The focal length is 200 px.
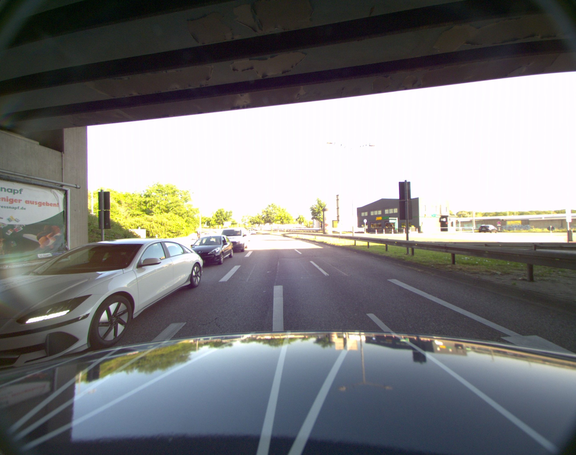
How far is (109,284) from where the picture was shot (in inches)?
121

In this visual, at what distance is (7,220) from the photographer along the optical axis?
6.02m

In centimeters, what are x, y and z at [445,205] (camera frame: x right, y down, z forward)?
(3453, -532, 4462)

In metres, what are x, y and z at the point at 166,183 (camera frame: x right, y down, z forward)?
(-35.18, -13.23, 58.04)

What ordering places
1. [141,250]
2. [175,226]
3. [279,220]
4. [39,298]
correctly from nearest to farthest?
[39,298]
[141,250]
[175,226]
[279,220]

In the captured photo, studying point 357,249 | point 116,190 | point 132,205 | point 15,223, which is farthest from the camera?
point 116,190

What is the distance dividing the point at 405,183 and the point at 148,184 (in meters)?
60.4

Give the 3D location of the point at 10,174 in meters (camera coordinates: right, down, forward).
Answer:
(-8.50, -1.68, 6.17)

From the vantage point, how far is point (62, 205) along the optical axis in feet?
24.4

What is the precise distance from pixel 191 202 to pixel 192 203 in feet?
3.81

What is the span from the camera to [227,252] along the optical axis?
11.3 metres

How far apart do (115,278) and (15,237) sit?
622 cm

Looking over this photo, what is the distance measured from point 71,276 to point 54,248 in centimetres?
613

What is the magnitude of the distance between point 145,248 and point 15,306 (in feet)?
6.10

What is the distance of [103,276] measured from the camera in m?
3.38

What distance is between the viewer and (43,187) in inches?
274

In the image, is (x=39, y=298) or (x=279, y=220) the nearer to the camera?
(x=39, y=298)

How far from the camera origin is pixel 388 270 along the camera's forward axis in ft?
24.5

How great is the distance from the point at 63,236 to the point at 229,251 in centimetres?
642

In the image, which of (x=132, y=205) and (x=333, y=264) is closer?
(x=333, y=264)

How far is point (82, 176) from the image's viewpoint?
27.2 feet

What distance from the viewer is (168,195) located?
5542 cm

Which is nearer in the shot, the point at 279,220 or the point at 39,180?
the point at 39,180
